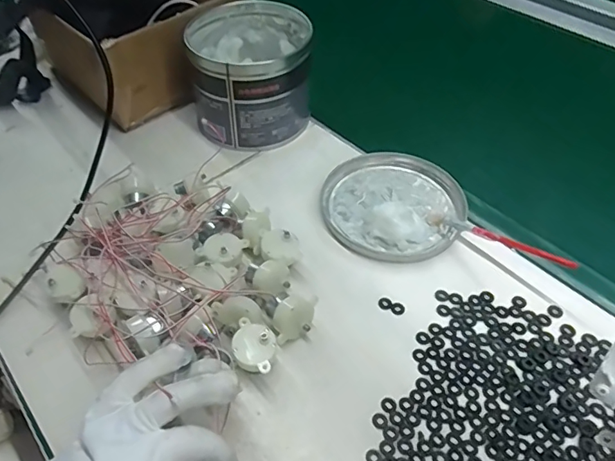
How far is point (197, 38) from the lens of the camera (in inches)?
20.15

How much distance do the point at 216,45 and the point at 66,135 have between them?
0.654ft

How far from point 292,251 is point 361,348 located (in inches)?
3.78

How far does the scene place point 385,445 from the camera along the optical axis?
322 mm

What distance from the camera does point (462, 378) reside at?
1.172 feet

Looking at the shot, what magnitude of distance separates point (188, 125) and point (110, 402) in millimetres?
366

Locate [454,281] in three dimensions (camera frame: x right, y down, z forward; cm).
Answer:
(12.0, 4.3, 41.2)

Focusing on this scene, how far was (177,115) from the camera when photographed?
0.556 m

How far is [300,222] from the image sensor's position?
448 mm

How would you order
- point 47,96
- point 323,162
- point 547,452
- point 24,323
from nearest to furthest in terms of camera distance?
point 547,452 → point 24,323 → point 323,162 → point 47,96

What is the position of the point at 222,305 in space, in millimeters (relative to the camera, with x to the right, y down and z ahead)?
(-65, 57, 360)

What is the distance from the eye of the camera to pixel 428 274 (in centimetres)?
41.7

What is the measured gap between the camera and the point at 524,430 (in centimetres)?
33.5

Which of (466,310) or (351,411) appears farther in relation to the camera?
(466,310)

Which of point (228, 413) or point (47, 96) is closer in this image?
point (228, 413)

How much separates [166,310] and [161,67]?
0.954 ft

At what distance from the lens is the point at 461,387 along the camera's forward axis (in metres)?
0.353

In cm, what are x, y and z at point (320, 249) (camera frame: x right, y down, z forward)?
(1.1, 1.7, 43.3)

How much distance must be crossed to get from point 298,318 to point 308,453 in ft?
0.305

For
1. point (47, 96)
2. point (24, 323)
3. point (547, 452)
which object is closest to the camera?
point (547, 452)

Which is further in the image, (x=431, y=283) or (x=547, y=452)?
(x=431, y=283)

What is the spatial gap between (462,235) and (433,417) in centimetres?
16.9

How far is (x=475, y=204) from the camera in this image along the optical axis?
0.478 metres
